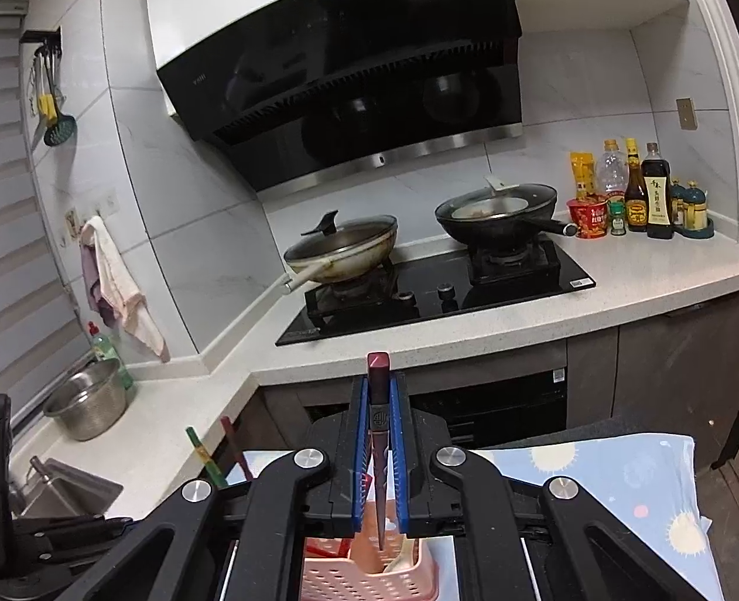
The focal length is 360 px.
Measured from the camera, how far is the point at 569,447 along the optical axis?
40.6 centimetres

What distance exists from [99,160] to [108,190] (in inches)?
3.30

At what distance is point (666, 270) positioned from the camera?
0.613 m

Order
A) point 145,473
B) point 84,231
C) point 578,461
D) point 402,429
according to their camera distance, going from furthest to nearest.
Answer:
point 84,231
point 145,473
point 578,461
point 402,429

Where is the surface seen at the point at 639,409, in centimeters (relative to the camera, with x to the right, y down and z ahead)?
(64.1, 26.1, 66.1)

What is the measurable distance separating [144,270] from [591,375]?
1.032m

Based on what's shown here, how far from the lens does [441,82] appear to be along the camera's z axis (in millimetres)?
836

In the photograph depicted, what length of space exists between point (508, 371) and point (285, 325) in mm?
593

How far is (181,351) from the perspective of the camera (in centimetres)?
82.3

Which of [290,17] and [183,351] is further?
[183,351]

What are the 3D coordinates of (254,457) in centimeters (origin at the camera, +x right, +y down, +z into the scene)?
(-20.5, 27.8, 57.9)

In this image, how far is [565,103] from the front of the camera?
916 millimetres

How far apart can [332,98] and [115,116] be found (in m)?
0.572

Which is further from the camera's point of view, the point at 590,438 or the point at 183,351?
the point at 183,351

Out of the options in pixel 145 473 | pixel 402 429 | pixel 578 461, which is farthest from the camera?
pixel 145 473

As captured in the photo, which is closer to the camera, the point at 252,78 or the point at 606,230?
the point at 252,78

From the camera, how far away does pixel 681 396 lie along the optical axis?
24.63 inches

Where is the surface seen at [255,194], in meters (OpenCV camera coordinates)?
(-0.404, -0.372, 1.205)

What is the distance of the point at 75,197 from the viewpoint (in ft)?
2.314

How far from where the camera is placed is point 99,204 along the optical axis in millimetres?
698

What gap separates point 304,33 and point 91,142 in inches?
22.78

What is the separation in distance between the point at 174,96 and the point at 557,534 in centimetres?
106.9

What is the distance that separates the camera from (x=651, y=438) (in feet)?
1.172
